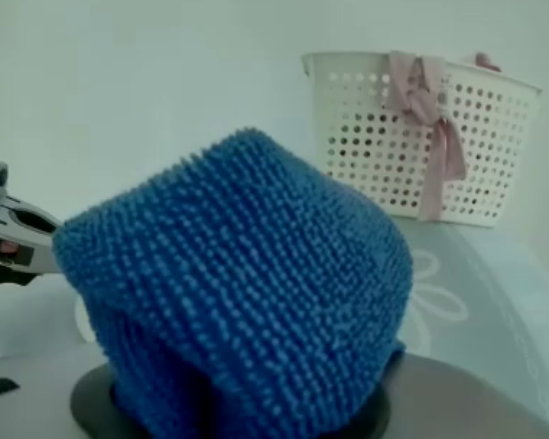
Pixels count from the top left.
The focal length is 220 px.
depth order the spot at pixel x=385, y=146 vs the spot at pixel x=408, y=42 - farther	The spot at pixel x=408, y=42
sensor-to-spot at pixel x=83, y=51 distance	14.7 inches
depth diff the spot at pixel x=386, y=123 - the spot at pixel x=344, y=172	-1.9 inches
